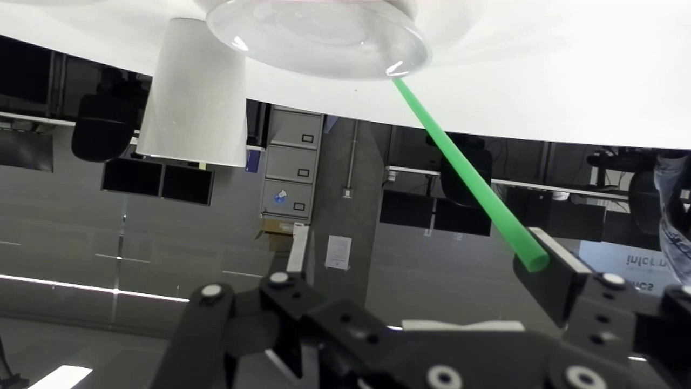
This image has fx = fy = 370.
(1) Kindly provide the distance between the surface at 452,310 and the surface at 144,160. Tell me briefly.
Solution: Roughly 3.51 m.
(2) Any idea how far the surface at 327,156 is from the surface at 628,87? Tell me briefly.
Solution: ~3.09 m
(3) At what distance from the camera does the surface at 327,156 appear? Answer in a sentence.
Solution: The camera is 3.36 m from the surface at 327,156.
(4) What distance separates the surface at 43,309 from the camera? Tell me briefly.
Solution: Roughly 4.01 m from the viewpoint.
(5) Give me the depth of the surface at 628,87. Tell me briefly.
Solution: 0.30 m or so.
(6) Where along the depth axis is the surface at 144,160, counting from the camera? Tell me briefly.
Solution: Somewhere near 3.63 m.
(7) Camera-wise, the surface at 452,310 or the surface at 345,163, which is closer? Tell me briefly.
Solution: The surface at 345,163.
